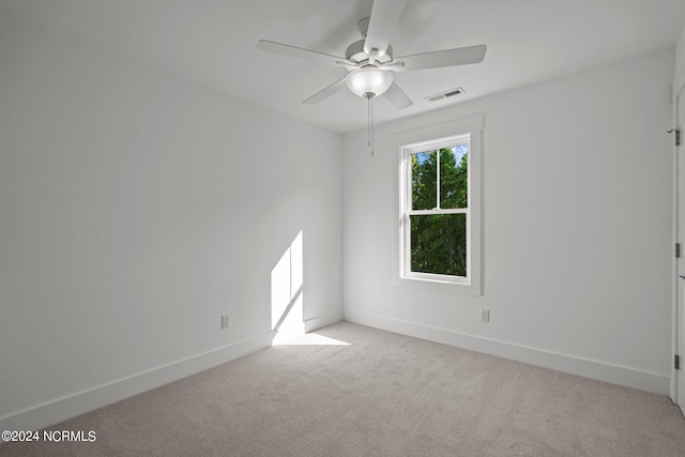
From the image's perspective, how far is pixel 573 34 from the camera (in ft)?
7.27

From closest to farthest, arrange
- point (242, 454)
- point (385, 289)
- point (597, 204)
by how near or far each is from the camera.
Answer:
point (242, 454)
point (597, 204)
point (385, 289)

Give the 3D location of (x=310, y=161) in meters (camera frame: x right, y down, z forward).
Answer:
(-0.37, -0.79, 4.04)

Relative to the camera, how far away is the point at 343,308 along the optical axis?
14.7 feet

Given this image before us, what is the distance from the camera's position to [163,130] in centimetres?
273

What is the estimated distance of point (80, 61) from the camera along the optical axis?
2303 millimetres

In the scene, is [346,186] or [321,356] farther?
[346,186]

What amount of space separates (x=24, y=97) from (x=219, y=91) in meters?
1.38

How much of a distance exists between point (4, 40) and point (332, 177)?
9.83 ft

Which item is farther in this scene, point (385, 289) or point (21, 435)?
point (385, 289)

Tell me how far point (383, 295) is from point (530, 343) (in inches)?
62.0

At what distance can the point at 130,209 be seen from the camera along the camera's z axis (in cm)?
253

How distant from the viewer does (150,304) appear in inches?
104

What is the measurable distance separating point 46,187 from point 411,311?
3.32m

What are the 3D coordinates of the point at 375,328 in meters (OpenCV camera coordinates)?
(0.39, 1.18, 4.11)

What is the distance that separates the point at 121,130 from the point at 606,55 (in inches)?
139

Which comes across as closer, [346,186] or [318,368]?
[318,368]

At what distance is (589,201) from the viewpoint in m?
2.72

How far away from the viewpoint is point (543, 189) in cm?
295

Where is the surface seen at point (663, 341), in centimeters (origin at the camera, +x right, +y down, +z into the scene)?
(228, 81, 246)

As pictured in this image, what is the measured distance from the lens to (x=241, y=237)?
3.28m

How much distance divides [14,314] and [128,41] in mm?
1838

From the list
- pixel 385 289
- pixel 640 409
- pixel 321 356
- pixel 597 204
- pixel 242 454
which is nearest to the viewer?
pixel 242 454
